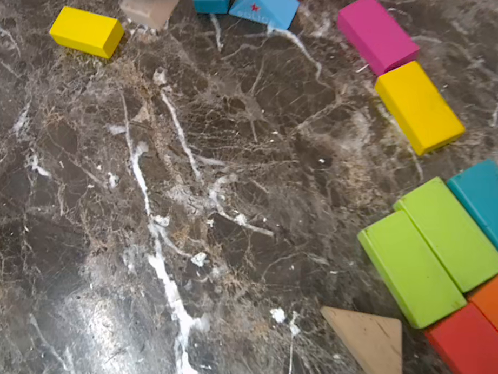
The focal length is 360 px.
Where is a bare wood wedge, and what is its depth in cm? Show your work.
Pixel: (367, 347)
Endpoints: (356, 361), (402, 329)
Apparent size = √((402 - 356)² + (361 - 329)²) = 56 px
Physical size ≈ 2.9 cm
Depth = focal length · physical size / apparent size = 360 · 2.9 / 56 = 18.6 cm
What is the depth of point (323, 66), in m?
0.287
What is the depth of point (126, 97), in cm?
31.0
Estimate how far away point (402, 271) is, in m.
0.217
